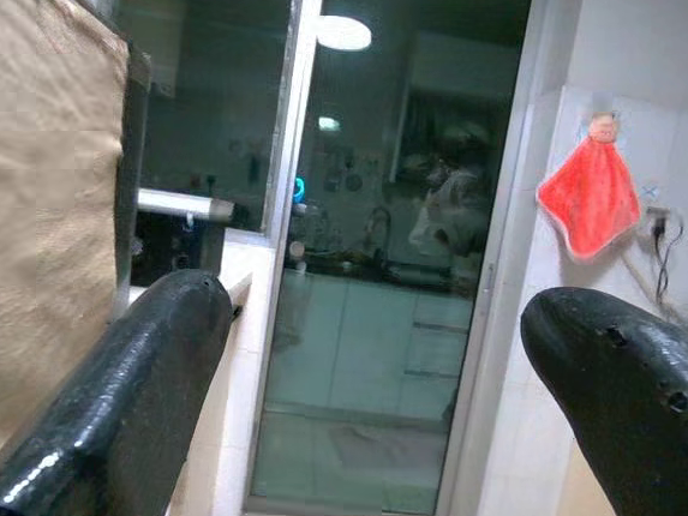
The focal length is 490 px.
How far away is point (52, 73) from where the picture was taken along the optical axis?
0.352 metres

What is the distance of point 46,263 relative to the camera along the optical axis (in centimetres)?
36.8

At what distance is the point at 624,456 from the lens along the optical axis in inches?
2.95

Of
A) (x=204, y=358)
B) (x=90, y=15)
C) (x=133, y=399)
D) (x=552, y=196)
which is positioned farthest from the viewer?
(x=552, y=196)

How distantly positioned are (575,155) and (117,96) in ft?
3.202

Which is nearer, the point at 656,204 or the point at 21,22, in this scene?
the point at 21,22

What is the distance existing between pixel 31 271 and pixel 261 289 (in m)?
0.800

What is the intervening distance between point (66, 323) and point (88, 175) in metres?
0.130

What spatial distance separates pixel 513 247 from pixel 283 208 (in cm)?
56.8

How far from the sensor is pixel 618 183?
1068mm

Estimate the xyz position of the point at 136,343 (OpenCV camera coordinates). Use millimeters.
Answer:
(-29, 12, 68)

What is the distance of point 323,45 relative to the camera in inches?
47.11

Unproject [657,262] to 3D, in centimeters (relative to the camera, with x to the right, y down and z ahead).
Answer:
(72.5, 1.0, 112.0)

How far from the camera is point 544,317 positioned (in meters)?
0.094

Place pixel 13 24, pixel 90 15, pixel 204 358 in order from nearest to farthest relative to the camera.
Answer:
pixel 204 358 → pixel 13 24 → pixel 90 15

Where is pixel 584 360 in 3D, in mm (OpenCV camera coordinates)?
(40, 17, 82)

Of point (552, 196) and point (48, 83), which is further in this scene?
point (552, 196)

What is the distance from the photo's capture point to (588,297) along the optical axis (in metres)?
0.087

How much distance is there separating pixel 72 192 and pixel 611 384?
0.428m

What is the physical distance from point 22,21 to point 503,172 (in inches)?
42.98

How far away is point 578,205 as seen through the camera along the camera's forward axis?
1.080 metres

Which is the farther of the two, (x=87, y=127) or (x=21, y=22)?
(x=87, y=127)

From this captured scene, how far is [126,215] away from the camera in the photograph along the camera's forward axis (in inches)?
20.83
